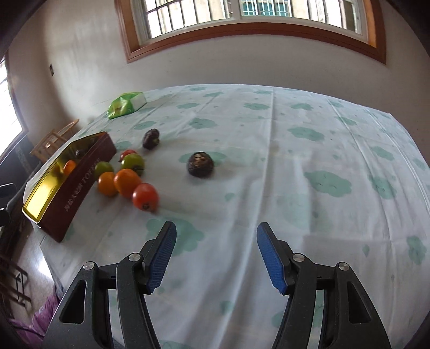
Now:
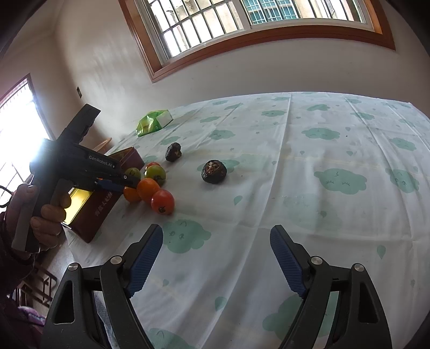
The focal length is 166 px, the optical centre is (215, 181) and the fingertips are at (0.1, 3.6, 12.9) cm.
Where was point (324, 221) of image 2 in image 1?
[317, 221]
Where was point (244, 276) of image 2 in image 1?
[246, 278]
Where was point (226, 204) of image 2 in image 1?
[218, 201]
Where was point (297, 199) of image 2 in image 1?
[290, 198]
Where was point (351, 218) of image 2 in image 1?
[340, 220]
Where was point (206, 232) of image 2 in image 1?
[198, 231]
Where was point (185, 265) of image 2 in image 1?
[181, 269]
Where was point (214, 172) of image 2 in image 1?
[202, 165]
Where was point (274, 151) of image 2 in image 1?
[262, 147]
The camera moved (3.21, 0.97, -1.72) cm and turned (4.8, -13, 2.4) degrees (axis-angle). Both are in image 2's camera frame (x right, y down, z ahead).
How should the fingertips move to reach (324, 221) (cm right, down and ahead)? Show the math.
Same point in image 1: (317, 221)
Lens distortion: large, but it has little effect on this depth
Corrected for the turn = (317, 221) rotated by (-4.8, 13, -2.4) degrees = (385, 240)
Shift in x = 385 − 324 = 61 px
Pixels from centre = 385 − 215 = 170 px
Depth = (focal length × move right − pixels from centre × move ahead) / shift = (166 × 3.21 − 170 × (-1.72)) / 61 = (532.86 − (-292.4)) / 61 = 825.26 / 61 = 13.5 cm
Right of the camera ≈ 10.7 cm
Down from the camera ≈ 3.9 cm
From the fingertips = (right, down, depth) − fingertips = (10.7, 3.9, 13.5) − (0.1, 3.6, 12.9) = (10.6, 0.3, 0.6) cm
Would closing now pinch that exact spot? no
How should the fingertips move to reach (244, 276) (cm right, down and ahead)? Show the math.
Same point in image 1: (246, 278)
Lens distortion: large, but it has little effect on this depth
Corrected for the turn = (246, 278) rotated by (-4.8, 13, -2.4) degrees = (296, 304)
Shift in x = 296 − 244 = 52 px
Pixels from centre = 296 − 215 = 81 px
Depth = (focal length × move right − pixels from centre × move ahead) / shift = (166 × 3.21 − 81 × (-1.72)) / 52 = (532.86 − (-139.32)) / 52 = 672.18 / 52 = 12.9 cm
Right of the camera ≈ 2.5 cm
Down from the camera ≈ 8.5 cm
From the fingertips = (right, down, depth) − fingertips = (2.5, 8.5, 12.9) − (0.1, 3.6, 12.9) = (2.4, 4.9, 0.0) cm
Would closing now pinch that exact spot? no
